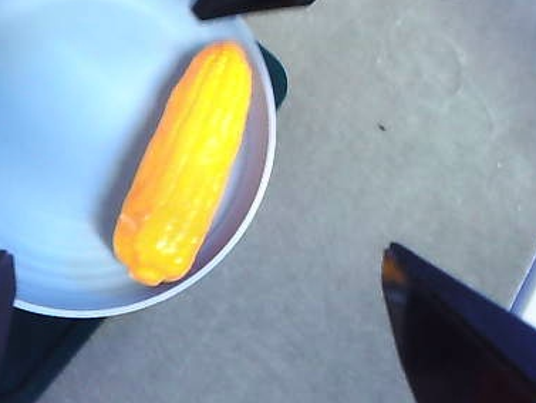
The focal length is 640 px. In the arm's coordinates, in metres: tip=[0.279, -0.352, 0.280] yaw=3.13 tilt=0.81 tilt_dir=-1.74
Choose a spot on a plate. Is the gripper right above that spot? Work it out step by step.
Plate: pixel (37, 61)
Spot straight below the gripper: (126, 362)
Offset right in the image ≈ -0.063 m
Offset up in the image ≈ 0.166 m
Image right, in the arm's axes = (cos(yaw), sin(yaw)) = (cos(3.13), sin(3.13)) = (-1.000, 0.012)
Image up, in the arm's axes = (-sin(yaw), cos(yaw)) = (-0.012, -1.000)
Move = offset right · image right + offset up · image up = -0.063 · (-1.000, 0.012) + 0.166 · (-0.012, -1.000) = (0.061, -0.167) m
Target = tip + move = (0.279, -0.352) + (0.061, -0.167) = (0.340, -0.519) m
Length of the move = √(0.061² + (-0.167)²) = 0.178 m
Lined up (within 0.02 m)? 0.178 ≥ 0.02, so no
